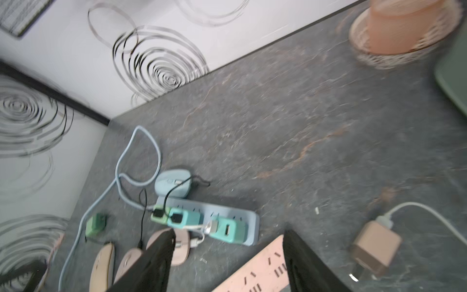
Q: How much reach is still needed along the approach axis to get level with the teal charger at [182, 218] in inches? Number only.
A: 4.6
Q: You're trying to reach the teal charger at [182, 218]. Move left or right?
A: left
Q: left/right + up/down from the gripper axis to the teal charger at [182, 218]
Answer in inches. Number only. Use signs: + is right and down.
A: (-2.9, 4.8)
